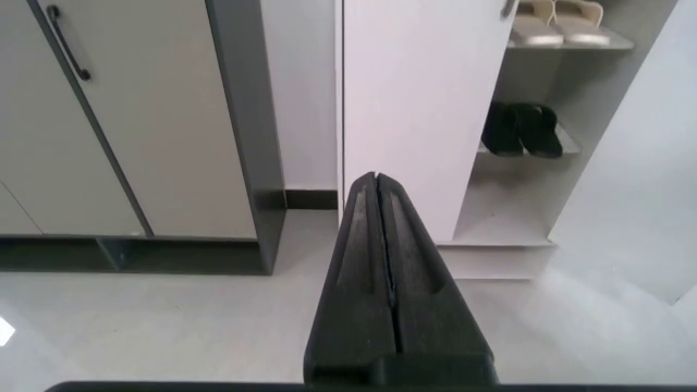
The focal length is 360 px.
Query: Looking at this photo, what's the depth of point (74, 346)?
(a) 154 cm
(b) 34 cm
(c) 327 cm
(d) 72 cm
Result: d
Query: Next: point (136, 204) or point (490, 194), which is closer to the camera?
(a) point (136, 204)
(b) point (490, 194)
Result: a
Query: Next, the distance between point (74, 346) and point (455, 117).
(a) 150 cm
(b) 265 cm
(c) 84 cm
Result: c
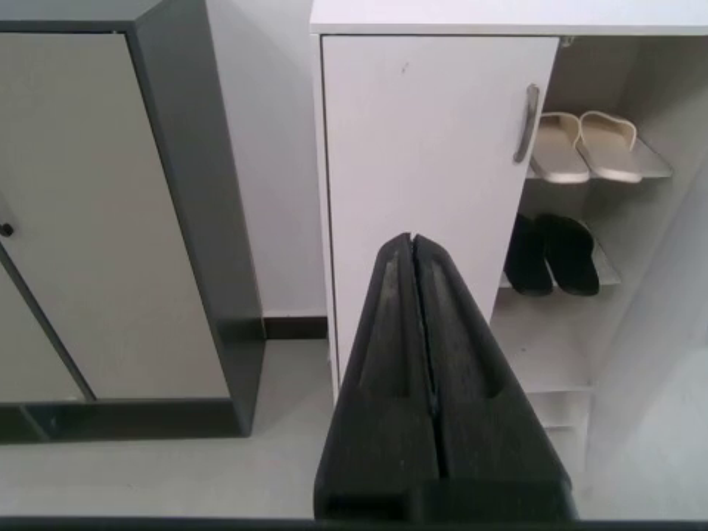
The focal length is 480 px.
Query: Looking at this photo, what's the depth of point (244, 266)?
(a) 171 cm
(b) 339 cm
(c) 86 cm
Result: c
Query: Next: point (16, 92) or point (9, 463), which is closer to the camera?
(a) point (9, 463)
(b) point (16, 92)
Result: b
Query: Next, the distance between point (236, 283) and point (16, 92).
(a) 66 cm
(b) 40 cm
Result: b
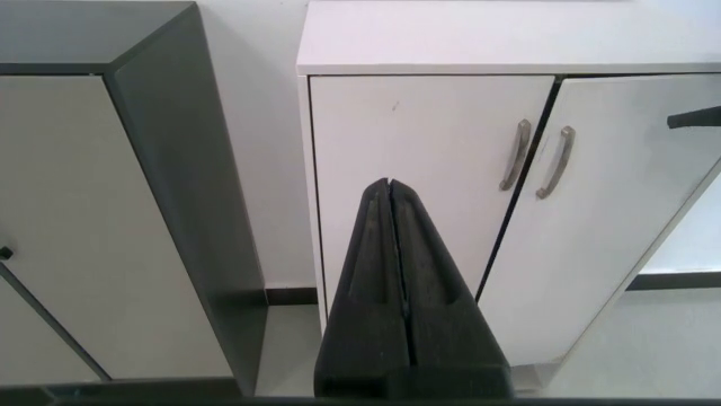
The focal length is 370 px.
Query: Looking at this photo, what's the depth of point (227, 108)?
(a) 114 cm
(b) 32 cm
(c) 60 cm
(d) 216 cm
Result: c
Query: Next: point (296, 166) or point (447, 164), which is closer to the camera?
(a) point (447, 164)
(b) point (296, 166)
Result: a
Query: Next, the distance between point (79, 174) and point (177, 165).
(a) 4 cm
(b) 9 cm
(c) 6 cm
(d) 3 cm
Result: b
